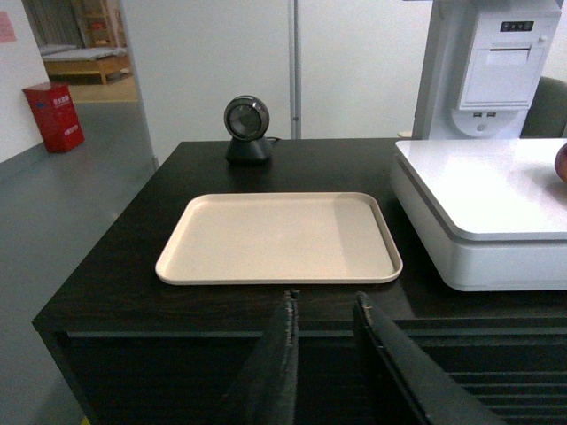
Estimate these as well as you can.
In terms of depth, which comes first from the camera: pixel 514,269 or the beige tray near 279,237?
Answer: Pixel 514,269
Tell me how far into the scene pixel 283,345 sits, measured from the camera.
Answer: Around 0.076 m
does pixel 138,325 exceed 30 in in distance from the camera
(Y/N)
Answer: N
